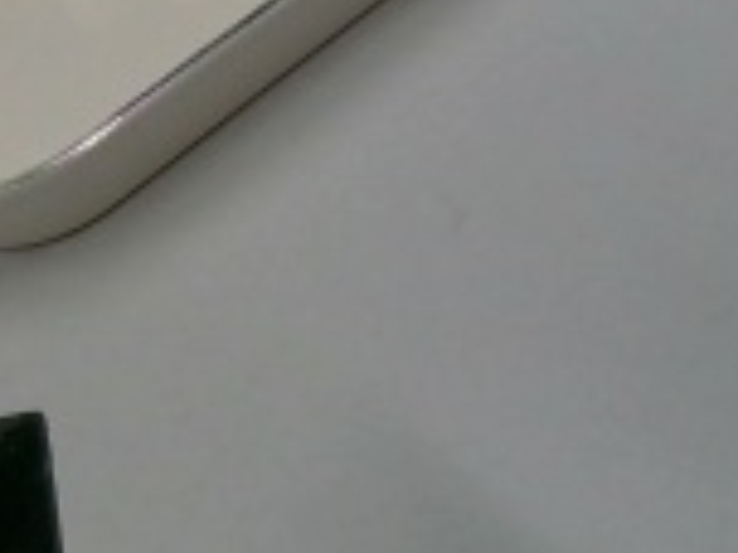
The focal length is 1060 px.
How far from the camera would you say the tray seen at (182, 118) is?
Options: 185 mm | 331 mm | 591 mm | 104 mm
185 mm
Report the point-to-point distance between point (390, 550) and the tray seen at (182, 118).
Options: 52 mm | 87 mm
87 mm
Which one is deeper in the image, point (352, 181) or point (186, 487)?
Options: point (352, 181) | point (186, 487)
point (352, 181)
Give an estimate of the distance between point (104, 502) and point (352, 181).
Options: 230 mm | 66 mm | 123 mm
66 mm
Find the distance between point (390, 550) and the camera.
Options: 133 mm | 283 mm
133 mm
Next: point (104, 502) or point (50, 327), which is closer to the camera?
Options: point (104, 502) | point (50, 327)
point (104, 502)
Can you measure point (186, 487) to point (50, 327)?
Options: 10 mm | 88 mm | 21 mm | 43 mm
43 mm
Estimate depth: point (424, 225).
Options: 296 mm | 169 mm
169 mm
